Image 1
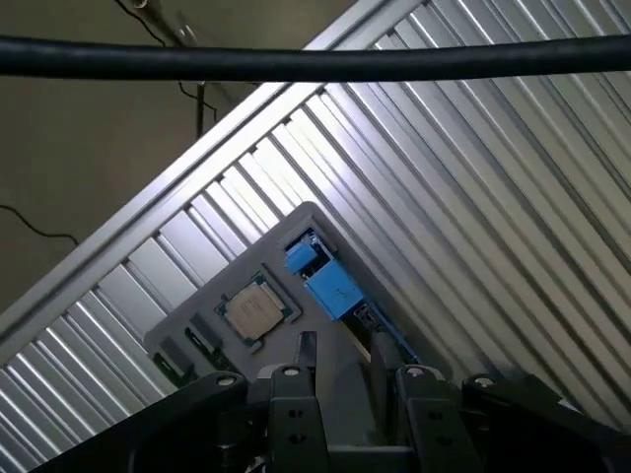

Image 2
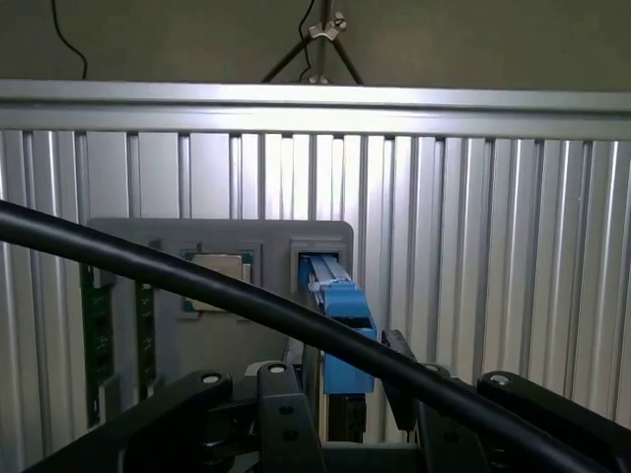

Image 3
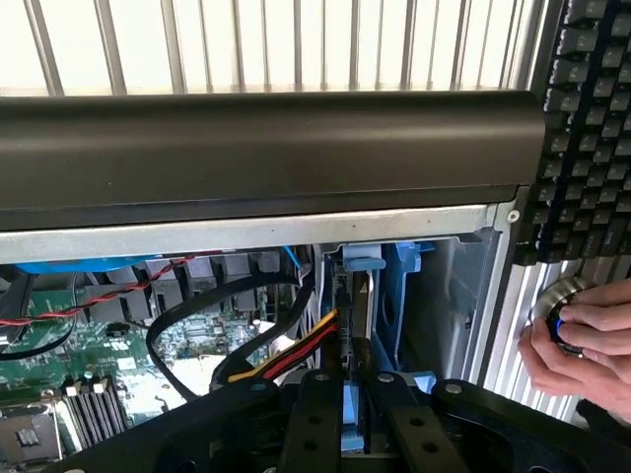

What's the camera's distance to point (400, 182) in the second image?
308 millimeters
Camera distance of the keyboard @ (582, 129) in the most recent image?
284 millimeters
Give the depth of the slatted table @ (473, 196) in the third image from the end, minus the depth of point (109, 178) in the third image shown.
238 millimeters
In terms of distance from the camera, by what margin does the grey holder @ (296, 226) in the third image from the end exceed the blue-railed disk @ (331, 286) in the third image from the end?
147 millimeters
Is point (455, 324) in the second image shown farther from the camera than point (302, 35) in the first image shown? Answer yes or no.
No
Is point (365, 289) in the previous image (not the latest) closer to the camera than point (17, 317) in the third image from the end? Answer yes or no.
Yes
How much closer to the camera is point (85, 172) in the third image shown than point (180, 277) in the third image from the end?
247 millimeters
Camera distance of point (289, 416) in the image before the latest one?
84 millimeters
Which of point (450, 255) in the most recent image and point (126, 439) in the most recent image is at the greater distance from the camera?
Point (450, 255) in the most recent image
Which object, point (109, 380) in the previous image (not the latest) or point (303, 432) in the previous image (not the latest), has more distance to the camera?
Point (109, 380) in the previous image (not the latest)
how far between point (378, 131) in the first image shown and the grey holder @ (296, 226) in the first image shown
114 millimeters
